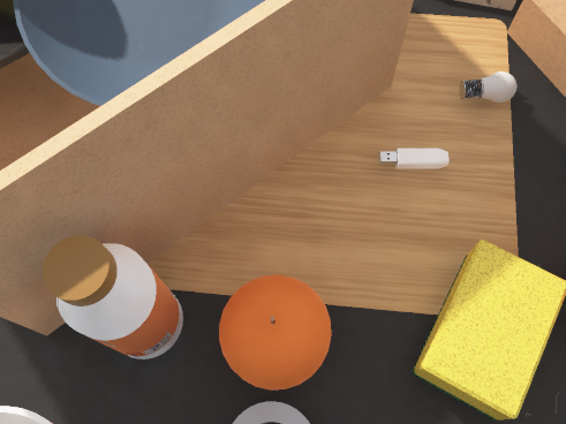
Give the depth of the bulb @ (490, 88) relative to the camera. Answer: 0.434 metres.
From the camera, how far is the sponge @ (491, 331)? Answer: It's about 0.356 metres away.
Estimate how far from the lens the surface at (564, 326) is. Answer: Around 0.393 metres.
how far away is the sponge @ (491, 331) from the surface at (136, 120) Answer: Roughly 0.233 metres.
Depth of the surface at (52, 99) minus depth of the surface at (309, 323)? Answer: It's 0.116 metres deeper.
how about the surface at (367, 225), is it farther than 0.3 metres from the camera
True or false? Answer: True.
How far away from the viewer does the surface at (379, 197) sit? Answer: Somewhere near 0.426 metres.
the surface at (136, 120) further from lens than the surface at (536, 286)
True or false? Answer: False.
